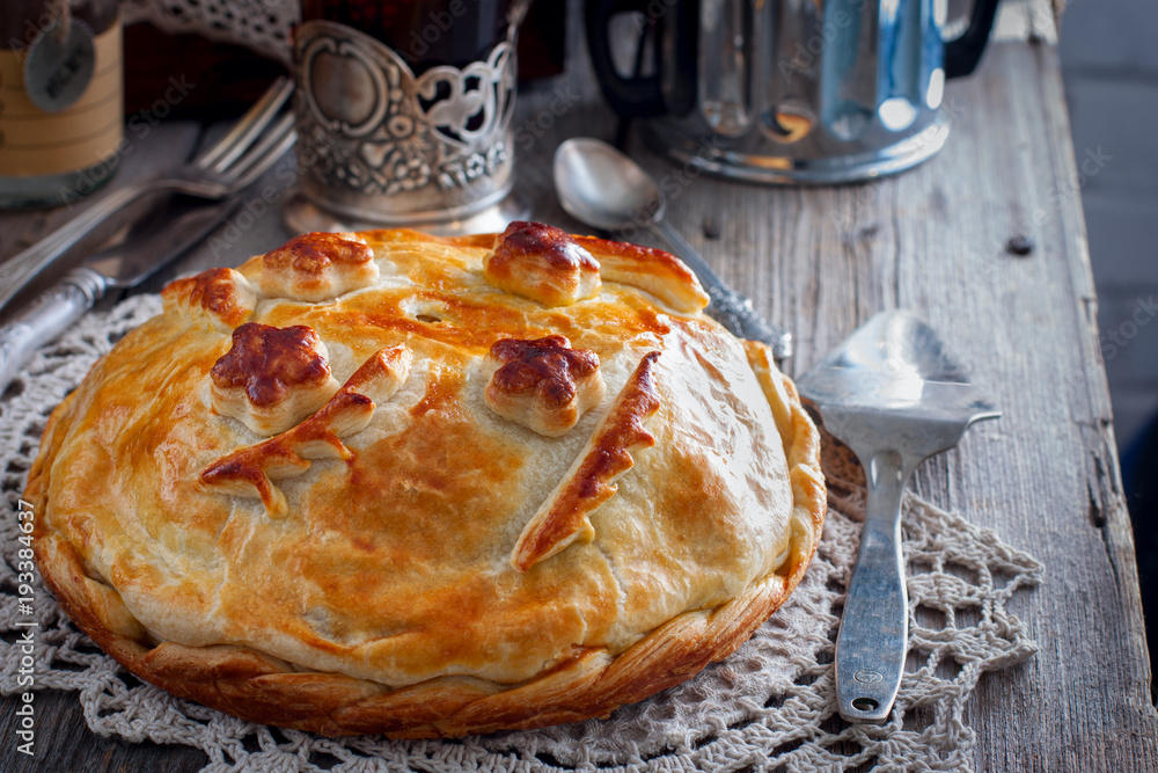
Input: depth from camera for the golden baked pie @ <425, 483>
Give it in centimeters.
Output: Depth: 51.0 centimeters.
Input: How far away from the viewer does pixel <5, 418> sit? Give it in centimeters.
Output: The depth is 62.9 centimeters.
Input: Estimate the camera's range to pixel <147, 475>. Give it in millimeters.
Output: Maybe 527 millimeters.
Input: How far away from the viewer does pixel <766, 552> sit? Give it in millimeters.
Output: 534 millimeters or so.
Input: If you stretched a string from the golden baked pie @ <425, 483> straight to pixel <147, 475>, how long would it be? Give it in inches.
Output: 3.7 inches or so.
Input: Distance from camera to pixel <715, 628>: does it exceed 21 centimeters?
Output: yes
